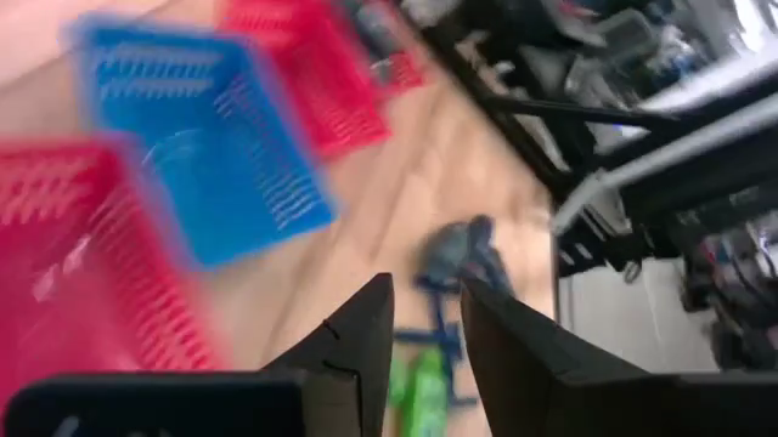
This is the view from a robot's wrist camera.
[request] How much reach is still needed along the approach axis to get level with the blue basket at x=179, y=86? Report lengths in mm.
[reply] ~204 mm.
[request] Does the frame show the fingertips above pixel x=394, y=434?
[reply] Yes.
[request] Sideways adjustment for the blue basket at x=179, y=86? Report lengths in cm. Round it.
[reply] 17 cm to the left.
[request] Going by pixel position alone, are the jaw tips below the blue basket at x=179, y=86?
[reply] Yes.
